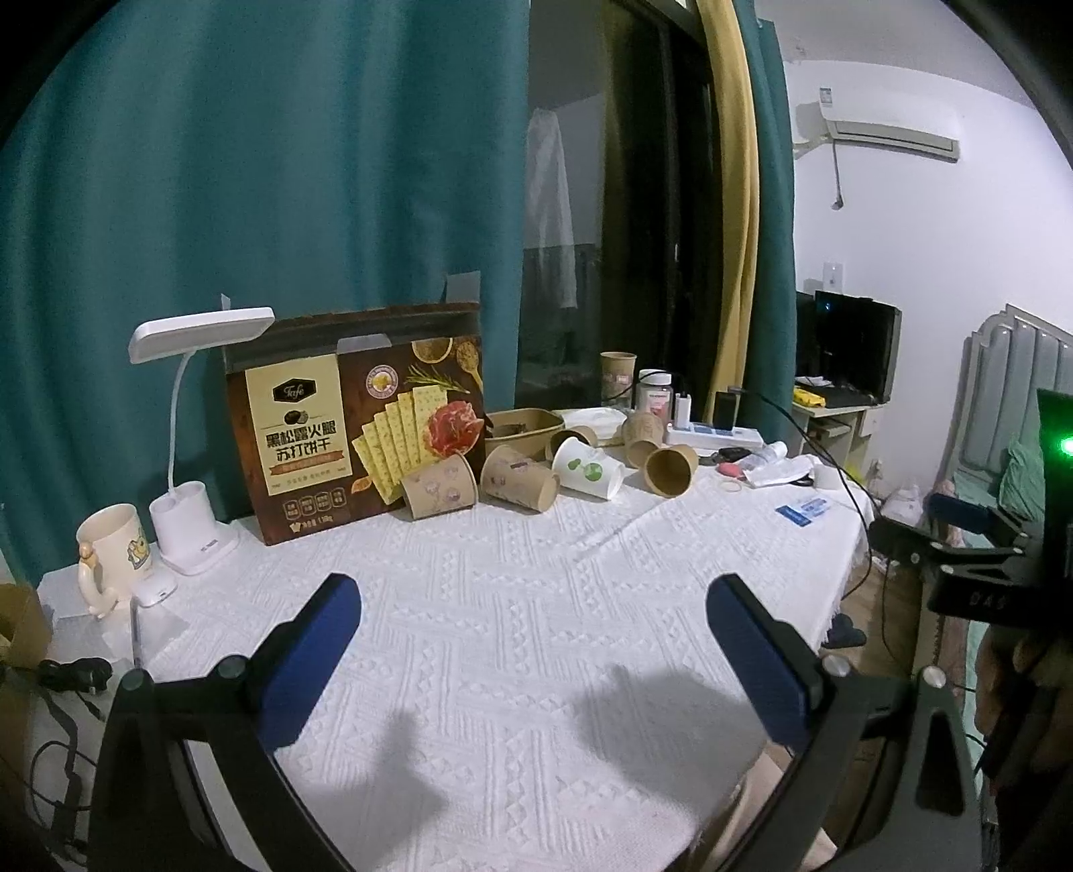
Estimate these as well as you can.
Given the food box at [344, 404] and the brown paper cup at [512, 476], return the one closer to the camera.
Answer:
food box
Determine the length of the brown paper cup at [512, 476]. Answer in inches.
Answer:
4.0
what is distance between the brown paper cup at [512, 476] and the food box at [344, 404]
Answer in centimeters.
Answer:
22.6
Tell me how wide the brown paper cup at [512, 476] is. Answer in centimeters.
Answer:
6.0
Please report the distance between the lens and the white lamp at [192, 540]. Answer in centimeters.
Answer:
37.3
